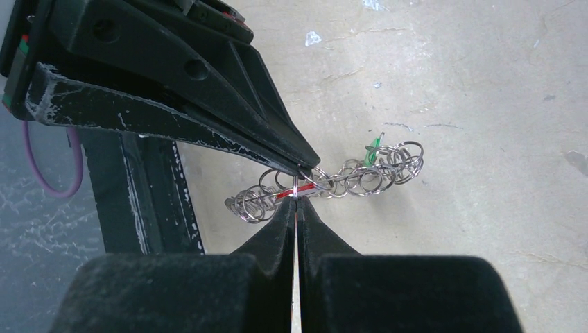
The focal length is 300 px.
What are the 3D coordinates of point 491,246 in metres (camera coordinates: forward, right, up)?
(0.275, 0.177, -0.069)

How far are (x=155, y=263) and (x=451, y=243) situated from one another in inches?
11.79

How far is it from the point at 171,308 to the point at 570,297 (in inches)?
13.96

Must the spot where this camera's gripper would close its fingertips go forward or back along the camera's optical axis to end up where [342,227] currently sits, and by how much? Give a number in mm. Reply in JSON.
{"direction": "forward", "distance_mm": 149}

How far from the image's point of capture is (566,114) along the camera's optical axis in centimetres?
27.2

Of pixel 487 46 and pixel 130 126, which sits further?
pixel 487 46

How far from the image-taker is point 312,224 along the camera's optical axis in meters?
0.104

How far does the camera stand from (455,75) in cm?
29.0

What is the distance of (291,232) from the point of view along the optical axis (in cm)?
9.8

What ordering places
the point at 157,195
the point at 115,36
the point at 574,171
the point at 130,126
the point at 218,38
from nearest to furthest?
1. the point at 115,36
2. the point at 130,126
3. the point at 218,38
4. the point at 574,171
5. the point at 157,195

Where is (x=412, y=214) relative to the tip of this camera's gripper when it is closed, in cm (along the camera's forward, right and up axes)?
(13.9, 11.0, -2.6)

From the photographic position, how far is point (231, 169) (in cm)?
32.3

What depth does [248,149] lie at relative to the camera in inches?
5.83

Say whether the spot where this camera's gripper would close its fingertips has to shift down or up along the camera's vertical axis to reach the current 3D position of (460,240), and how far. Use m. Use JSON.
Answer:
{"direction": "down", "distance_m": 0.049}

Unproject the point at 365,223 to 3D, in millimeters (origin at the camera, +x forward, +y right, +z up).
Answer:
(295, 65, -51)

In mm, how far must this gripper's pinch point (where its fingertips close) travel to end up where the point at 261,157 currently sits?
29

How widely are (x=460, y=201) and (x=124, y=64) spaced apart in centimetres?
28.5

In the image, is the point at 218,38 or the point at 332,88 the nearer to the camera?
the point at 218,38

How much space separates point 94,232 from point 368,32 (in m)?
0.370

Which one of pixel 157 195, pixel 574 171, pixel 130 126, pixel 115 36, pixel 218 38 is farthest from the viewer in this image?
pixel 157 195

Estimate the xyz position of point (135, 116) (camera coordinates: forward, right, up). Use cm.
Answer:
(12.3, -6.8, 2.3)

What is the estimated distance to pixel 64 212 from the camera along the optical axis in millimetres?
345

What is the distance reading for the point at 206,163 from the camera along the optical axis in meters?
0.328

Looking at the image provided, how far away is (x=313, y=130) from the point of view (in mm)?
310

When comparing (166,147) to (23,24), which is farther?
(166,147)

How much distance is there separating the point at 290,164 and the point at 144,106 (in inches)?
2.87

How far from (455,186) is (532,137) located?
8.2cm
